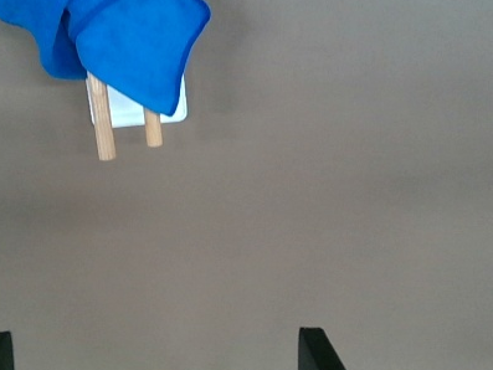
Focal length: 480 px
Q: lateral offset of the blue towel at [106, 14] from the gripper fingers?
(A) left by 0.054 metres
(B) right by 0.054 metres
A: A
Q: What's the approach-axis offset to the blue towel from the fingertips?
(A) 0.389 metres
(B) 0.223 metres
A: B
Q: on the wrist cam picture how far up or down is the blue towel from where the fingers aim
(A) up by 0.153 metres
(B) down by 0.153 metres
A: A
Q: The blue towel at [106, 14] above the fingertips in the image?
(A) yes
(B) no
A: A
